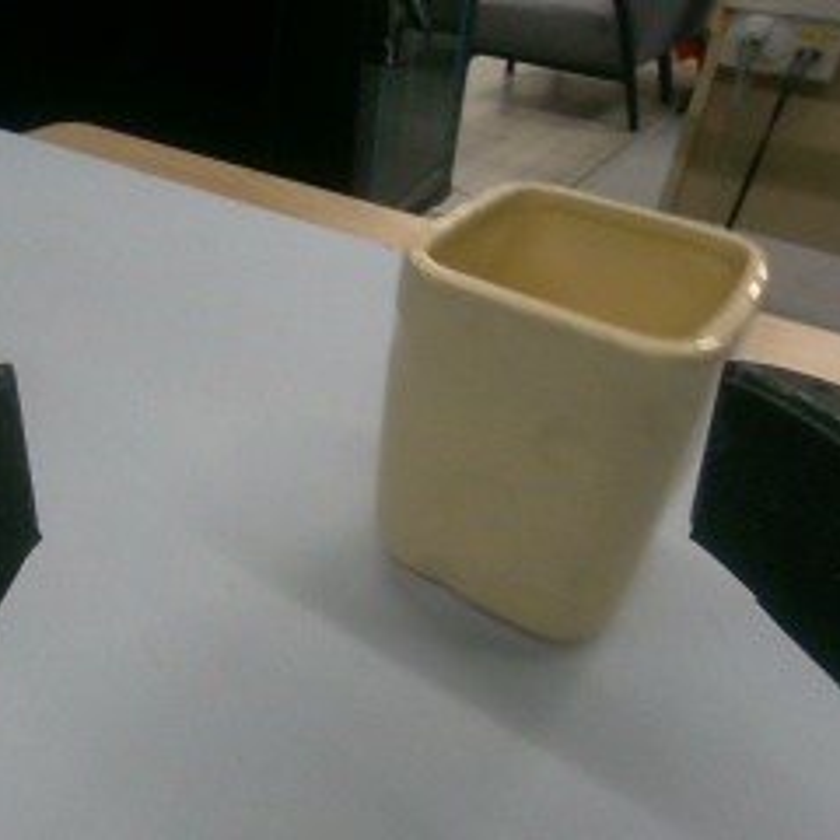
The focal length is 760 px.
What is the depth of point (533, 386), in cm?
18.6
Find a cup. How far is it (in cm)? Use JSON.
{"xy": [505, 481], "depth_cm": 20.5}
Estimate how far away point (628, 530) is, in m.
0.202
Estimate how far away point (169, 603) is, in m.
0.245
